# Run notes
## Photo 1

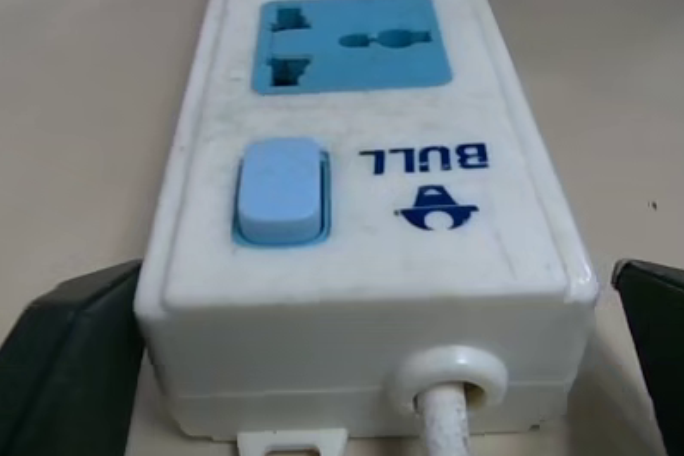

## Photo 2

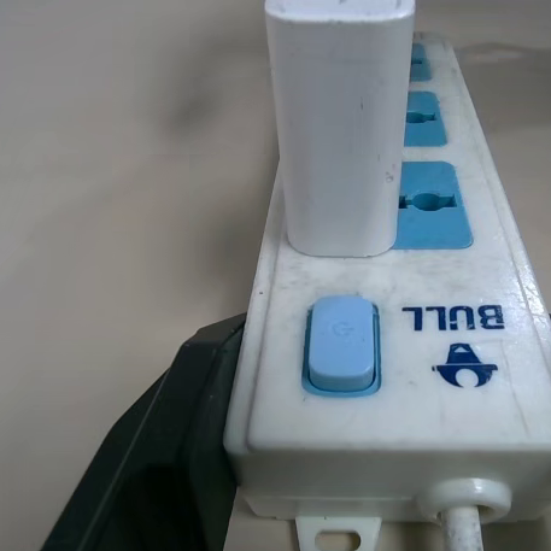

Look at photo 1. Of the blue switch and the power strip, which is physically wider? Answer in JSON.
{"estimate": "power strip"}
